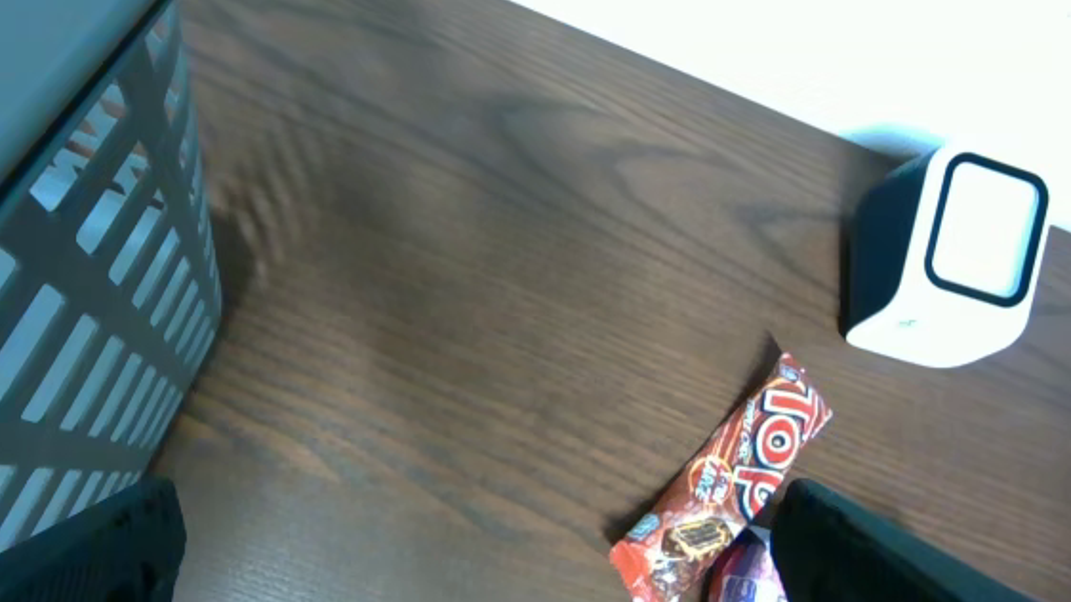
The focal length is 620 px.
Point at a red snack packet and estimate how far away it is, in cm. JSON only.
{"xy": [728, 481], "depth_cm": 34.7}
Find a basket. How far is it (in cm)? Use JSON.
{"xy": [42, 284], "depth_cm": 12.2}
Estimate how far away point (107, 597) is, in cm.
7.8
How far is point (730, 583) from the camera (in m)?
0.315
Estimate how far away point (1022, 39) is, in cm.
36.7
